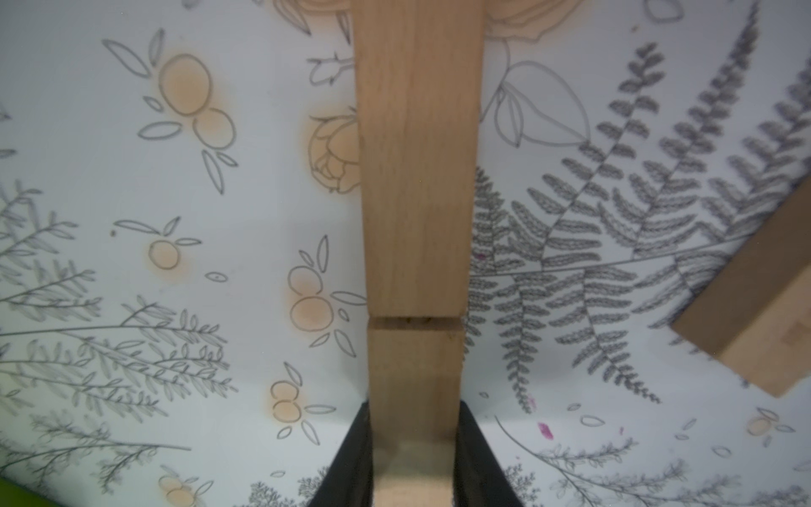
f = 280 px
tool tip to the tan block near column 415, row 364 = 32 mm.
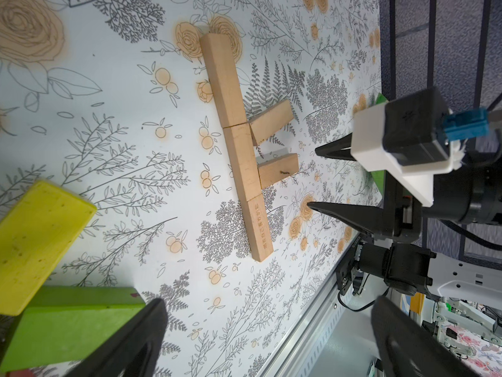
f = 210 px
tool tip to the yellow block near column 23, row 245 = 123 mm.
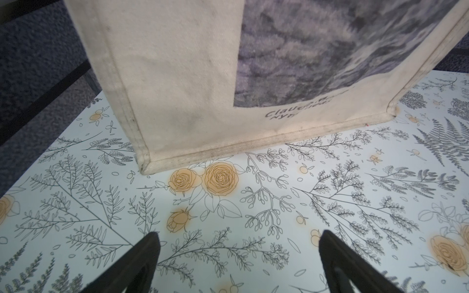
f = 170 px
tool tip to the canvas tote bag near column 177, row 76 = 106 mm.
